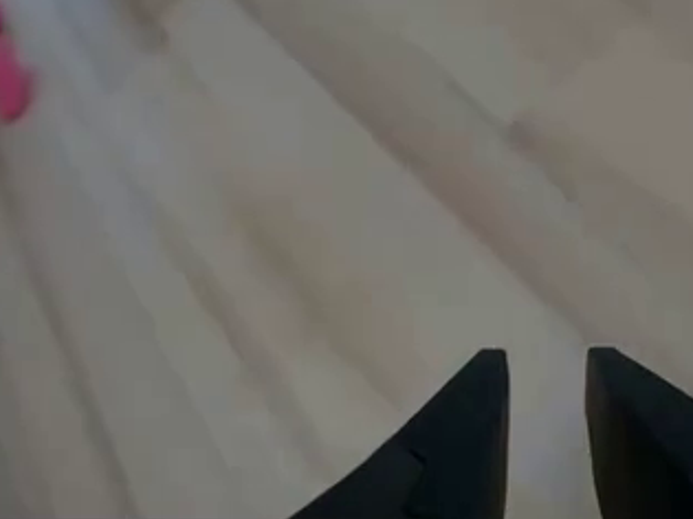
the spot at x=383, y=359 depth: 15.3 centimeters
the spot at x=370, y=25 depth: 20.2 centimeters
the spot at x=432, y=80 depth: 18.2 centimeters
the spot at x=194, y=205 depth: 20.2 centimeters
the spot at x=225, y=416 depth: 16.7 centimeters
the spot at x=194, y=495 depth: 16.1 centimeters
